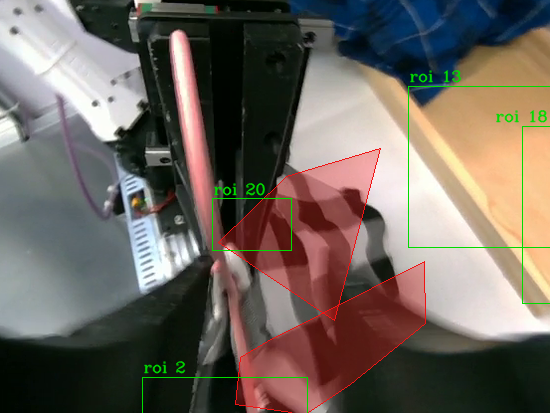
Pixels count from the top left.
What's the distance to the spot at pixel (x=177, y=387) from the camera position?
9 centimeters

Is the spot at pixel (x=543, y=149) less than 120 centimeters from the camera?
Yes

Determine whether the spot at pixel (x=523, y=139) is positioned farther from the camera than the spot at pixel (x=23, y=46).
Yes

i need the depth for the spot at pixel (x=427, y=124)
51 centimeters

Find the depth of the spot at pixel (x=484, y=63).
59 centimeters

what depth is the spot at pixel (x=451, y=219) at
49 centimeters

